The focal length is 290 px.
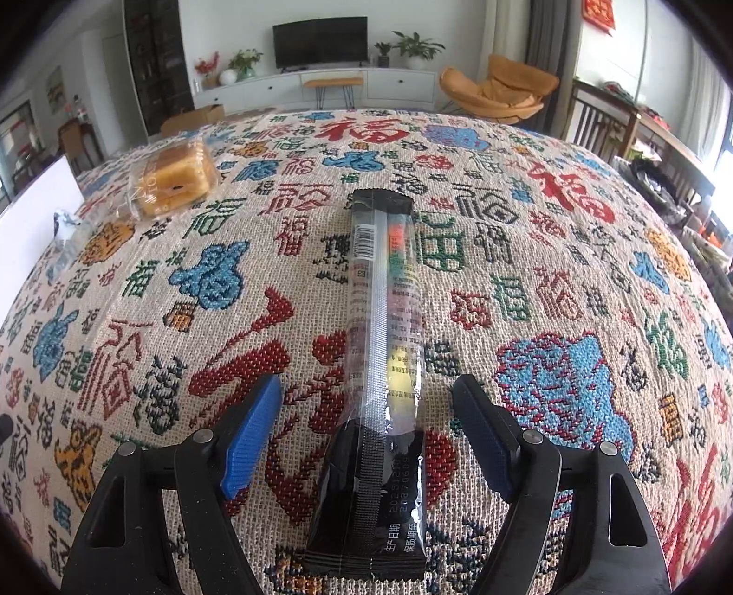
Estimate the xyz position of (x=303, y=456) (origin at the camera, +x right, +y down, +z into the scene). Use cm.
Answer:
(-2.4, 6.2, 9.8)

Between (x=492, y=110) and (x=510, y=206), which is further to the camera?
(x=492, y=110)

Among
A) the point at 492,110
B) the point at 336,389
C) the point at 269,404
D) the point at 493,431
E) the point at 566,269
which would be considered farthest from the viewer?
the point at 492,110

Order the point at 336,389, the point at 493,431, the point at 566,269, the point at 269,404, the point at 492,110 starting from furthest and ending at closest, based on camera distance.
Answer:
the point at 492,110 > the point at 566,269 > the point at 336,389 > the point at 269,404 > the point at 493,431

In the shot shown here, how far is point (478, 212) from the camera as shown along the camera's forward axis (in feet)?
0.668

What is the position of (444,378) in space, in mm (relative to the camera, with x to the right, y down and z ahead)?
(34, 36, 120)

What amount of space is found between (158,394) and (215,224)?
131mm

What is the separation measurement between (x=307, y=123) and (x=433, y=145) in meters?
0.193

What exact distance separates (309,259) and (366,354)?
0.268 feet

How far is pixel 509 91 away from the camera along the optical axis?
1366 mm

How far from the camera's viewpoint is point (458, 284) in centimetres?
15.5

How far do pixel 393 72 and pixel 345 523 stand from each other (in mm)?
2688

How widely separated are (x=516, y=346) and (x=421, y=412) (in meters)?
0.061

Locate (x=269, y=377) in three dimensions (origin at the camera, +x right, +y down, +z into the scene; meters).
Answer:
(-0.037, 0.030, 0.102)

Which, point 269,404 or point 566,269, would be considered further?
point 566,269

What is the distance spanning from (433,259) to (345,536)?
0.488 ft

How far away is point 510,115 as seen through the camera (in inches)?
48.16

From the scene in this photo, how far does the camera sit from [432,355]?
12.7 cm

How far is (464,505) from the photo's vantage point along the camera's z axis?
0.084 m

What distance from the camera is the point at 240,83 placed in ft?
6.258

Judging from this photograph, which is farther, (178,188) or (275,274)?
(178,188)

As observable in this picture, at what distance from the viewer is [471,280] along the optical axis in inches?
6.20

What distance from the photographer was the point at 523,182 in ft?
0.786
